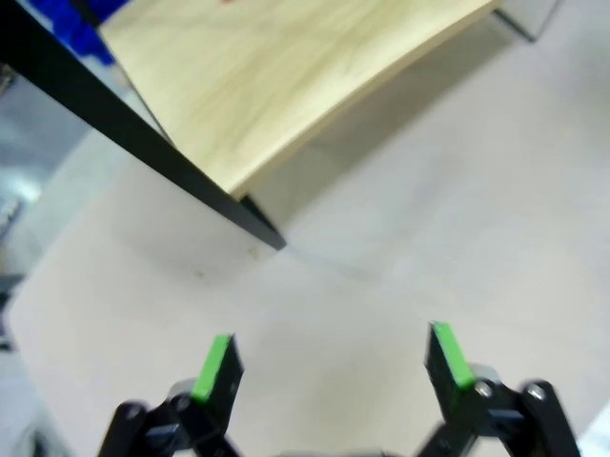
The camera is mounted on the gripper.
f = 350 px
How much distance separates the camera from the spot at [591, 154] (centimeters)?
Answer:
30.7 centimeters, roughly.
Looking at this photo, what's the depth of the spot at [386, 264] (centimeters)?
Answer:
31.7 centimeters from the camera.
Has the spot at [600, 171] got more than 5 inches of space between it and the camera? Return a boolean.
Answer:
True
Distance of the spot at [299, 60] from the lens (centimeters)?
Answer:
Roughly 17.9 centimeters.
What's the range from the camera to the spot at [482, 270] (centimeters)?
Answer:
Estimated at 30.5 centimeters.
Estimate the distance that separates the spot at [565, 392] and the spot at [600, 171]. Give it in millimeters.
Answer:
Best guess: 257 millimeters.
